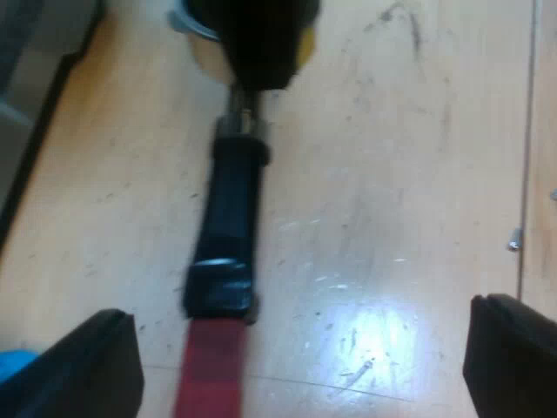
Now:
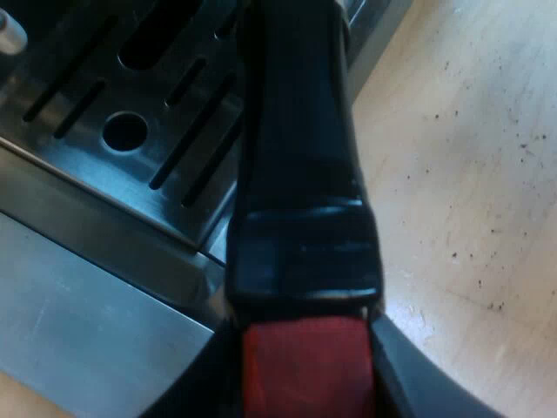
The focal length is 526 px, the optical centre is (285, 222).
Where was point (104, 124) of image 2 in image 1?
out of view
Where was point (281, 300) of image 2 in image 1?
moved
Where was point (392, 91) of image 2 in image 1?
[63, 183]
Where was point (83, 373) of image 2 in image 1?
out of view
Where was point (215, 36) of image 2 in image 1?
out of view
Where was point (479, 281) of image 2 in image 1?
[168, 344]
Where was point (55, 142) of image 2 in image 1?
out of view
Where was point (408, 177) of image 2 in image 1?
[89, 263]
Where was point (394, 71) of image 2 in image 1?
[62, 163]
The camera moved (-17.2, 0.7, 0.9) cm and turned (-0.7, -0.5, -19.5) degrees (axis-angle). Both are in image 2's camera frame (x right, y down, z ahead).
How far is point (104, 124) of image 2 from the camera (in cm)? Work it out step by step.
Same point in image 1: out of view, so can't triangulate
Depth ≈ 22.5 cm
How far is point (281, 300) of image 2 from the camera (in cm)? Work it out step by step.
Same point in image 1: it moved, so can't triangulate
Depth ≈ 9.1 cm
